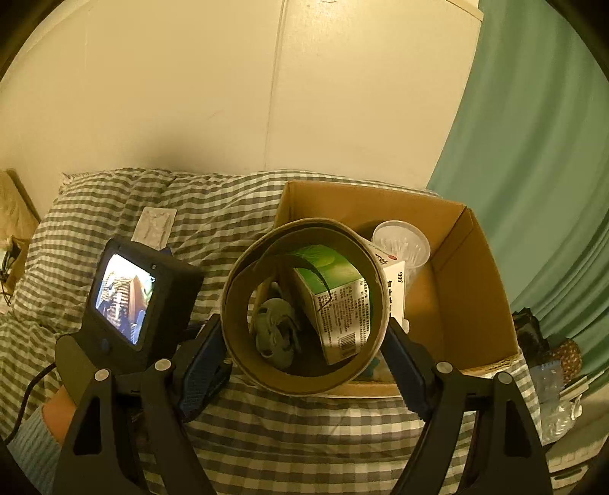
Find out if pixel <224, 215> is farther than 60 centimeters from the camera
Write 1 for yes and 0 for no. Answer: 0
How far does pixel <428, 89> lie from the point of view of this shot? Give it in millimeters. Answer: 279 millimeters.
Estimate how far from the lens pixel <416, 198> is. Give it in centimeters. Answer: 22.0 centimeters.
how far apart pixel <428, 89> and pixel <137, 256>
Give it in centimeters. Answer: 43.9 centimeters.
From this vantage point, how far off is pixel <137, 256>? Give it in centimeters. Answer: 11.0 centimeters.
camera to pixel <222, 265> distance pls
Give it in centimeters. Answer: 28.1 centimeters.
